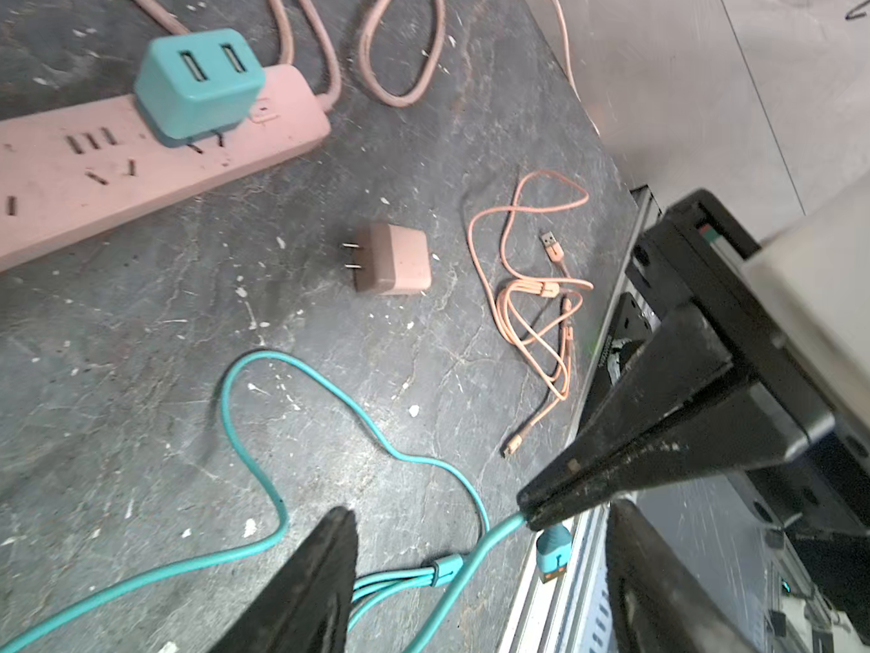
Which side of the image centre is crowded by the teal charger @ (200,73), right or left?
Left.
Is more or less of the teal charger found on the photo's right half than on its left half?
Less.
